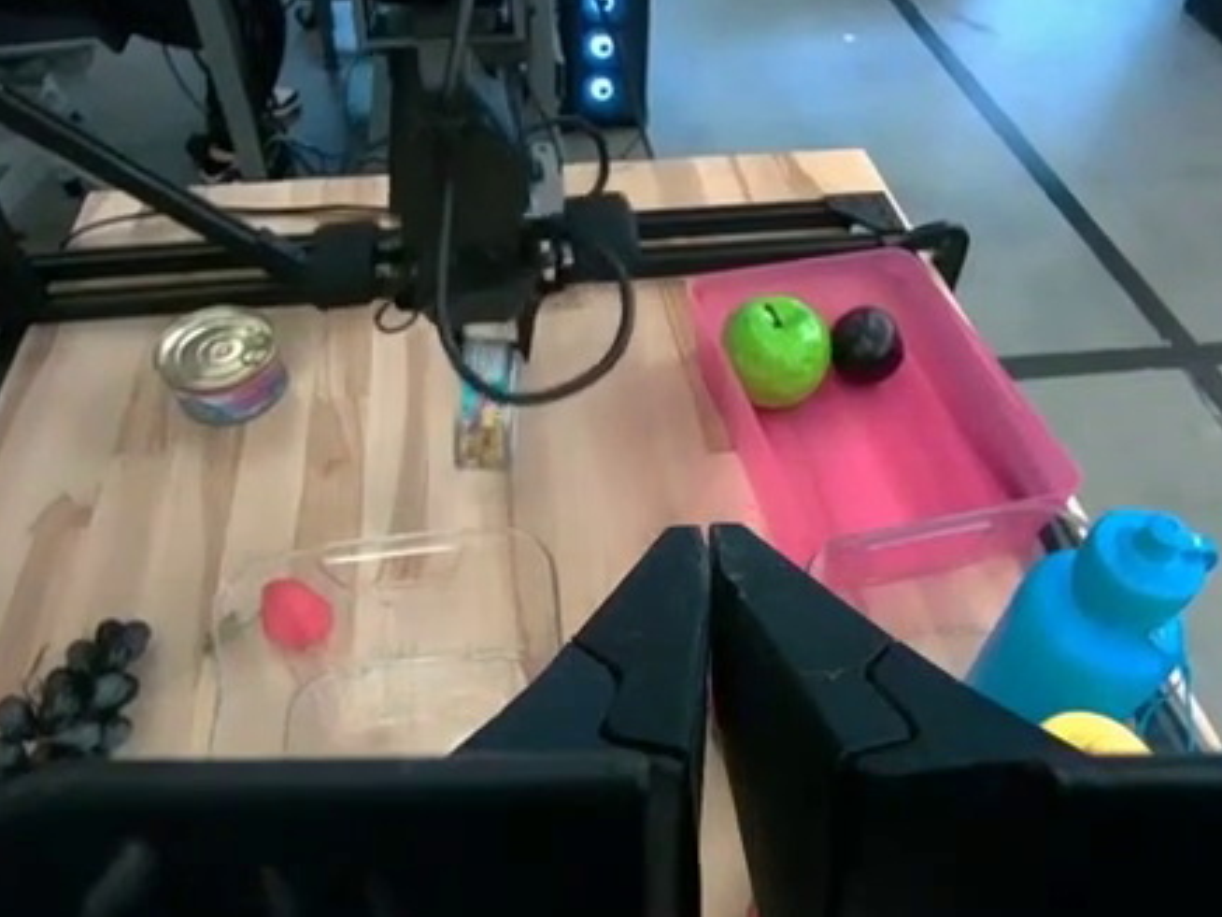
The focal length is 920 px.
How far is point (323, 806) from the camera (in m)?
0.034
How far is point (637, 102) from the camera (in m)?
2.564
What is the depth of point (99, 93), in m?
2.622
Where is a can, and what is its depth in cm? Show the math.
Position in the image: (222, 368)
Edges: (167, 382), (277, 349)
Apparent size = √((277 − 167)² + (382 − 349)²) = 115 px
Real size ≈ 7.6 cm
Depth = focal length × real size ÷ apparent size = 920 × 7.6 ÷ 115 = 60.8 cm
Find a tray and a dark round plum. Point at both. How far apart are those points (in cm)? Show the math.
Tray: at (917, 450), depth ≈ 66.6 cm
Dark round plum: at (861, 337), depth ≈ 67.9 cm
Offset in the image plane ≈ 9.1 cm
Depth offset = 67.9 − 66.6 = 1.3 cm
Straight-line distance = √(offset in the image plane² + depth offset²) = √(9.1² + 1.3²) = 9.2 cm
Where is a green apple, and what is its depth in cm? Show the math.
Position in the image: (774, 332)
Edges: (755, 298), (804, 396)
Apparent size = √((804 − 755)² + (396 − 298)²) = 110 px
Real size ≈ 7.8 cm
Depth = focal length × real size ÷ apparent size = 920 × 7.8 ÷ 110 = 65.2 cm
